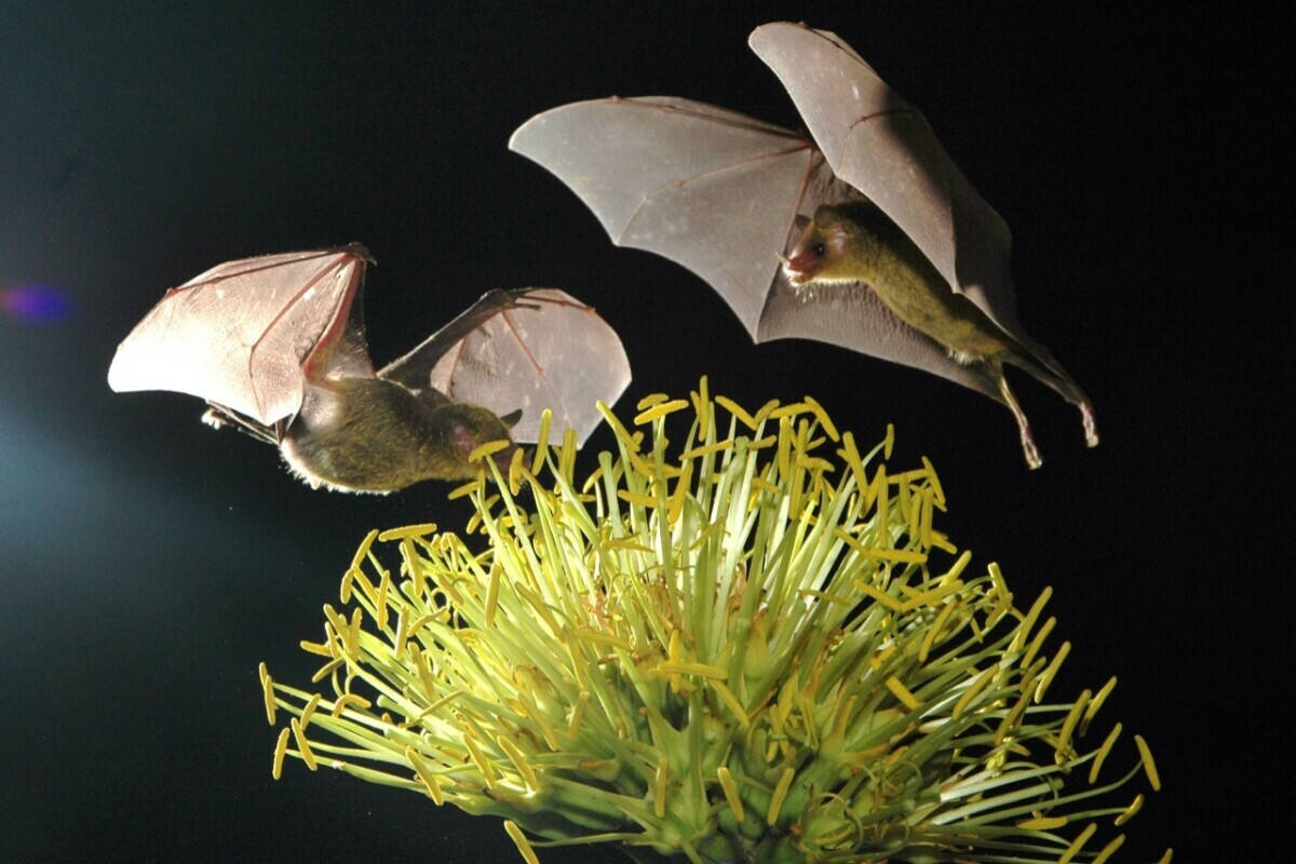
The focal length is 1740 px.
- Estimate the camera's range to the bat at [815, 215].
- 49.4 cm
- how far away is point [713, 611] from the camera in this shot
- 43.6 cm
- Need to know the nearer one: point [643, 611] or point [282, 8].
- Point [643, 611]
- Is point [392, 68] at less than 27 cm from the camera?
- No
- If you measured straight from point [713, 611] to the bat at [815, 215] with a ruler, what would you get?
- 12.5 cm
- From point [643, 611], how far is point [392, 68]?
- 19.9 cm
